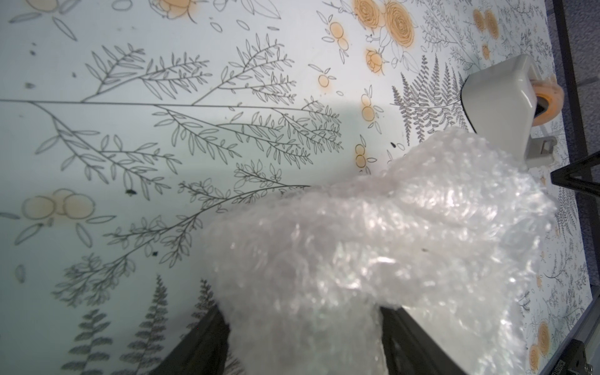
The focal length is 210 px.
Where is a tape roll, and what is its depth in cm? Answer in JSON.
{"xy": [548, 91], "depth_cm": 20.2}
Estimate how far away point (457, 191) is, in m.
0.091
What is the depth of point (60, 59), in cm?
8.2
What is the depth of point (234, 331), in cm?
7.9
